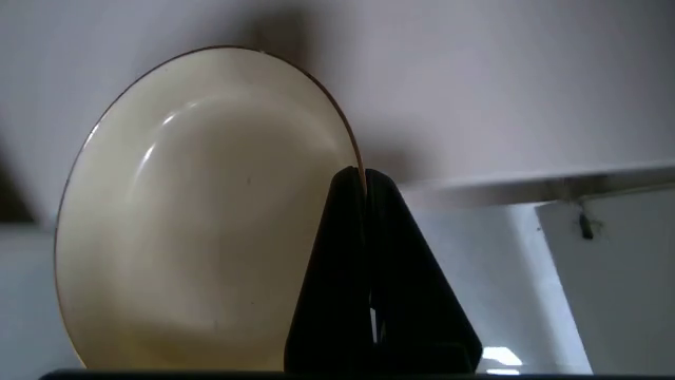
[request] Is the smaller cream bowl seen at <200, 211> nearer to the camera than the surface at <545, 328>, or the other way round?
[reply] The smaller cream bowl seen at <200, 211> is nearer.
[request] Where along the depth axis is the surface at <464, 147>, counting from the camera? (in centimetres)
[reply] I'd estimate 17.7 cm.
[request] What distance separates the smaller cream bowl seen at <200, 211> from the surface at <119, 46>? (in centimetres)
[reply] 14.0 cm or so.
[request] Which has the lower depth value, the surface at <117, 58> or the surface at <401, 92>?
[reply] The surface at <401, 92> is nearer the lens.
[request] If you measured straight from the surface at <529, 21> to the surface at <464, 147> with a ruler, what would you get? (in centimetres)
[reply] 7.2 cm
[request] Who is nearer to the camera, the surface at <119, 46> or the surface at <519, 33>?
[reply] The surface at <519, 33> is nearer.
